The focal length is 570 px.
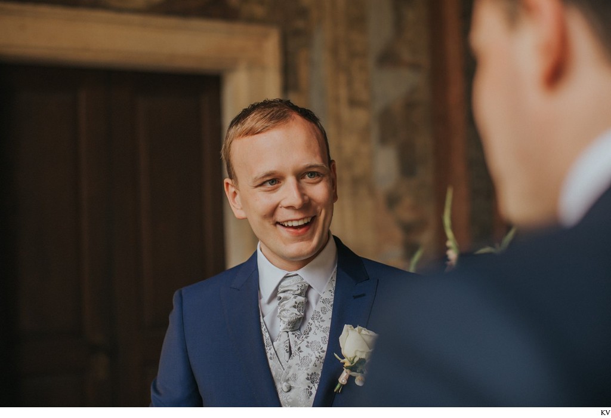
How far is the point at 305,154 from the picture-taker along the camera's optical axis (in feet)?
3.60

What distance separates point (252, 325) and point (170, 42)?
1.83 metres

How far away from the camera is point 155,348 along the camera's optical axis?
2516 millimetres

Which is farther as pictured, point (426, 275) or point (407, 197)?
point (407, 197)

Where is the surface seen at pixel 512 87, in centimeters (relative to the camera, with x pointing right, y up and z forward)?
(16, 10, 45)

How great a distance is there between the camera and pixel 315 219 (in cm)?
112

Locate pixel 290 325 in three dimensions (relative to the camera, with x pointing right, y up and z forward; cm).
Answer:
(-3, -23, 111)

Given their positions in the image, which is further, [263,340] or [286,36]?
[286,36]

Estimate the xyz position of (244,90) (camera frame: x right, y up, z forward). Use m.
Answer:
(-0.29, 0.56, 2.68)

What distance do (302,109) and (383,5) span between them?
1993 millimetres

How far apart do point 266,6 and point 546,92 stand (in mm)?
2529

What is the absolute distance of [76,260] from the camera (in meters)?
2.51

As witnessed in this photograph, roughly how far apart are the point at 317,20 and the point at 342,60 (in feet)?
0.75

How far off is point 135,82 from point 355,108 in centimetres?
106

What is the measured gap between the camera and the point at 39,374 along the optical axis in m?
2.39

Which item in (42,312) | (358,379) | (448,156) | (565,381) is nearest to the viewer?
(565,381)

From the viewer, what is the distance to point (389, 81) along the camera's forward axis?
9.46ft

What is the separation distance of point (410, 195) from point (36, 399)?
196 cm

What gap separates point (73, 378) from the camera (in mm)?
2428

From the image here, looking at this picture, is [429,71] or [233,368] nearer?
[233,368]

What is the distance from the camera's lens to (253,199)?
112 cm

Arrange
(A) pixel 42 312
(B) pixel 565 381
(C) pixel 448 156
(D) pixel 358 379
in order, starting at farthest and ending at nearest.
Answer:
(C) pixel 448 156 → (A) pixel 42 312 → (D) pixel 358 379 → (B) pixel 565 381

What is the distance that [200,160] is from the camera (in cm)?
266
